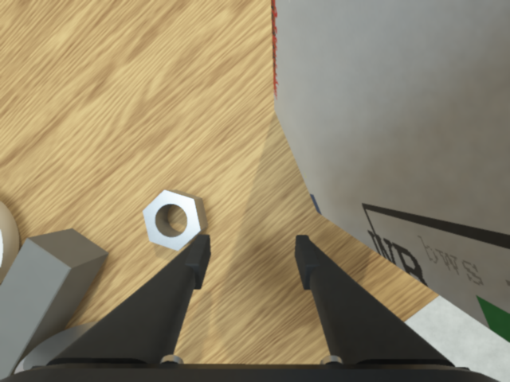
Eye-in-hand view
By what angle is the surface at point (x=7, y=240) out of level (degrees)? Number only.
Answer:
78
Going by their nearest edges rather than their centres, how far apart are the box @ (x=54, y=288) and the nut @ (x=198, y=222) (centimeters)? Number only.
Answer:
4.8
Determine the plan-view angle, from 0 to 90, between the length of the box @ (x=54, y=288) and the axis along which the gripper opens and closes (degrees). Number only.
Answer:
59
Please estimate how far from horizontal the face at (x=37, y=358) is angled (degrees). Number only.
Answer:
90
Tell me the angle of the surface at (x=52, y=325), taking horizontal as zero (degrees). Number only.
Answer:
90
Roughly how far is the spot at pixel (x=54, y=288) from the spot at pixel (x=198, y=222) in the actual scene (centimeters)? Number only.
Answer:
10.4
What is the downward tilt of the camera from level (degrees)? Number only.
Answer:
85
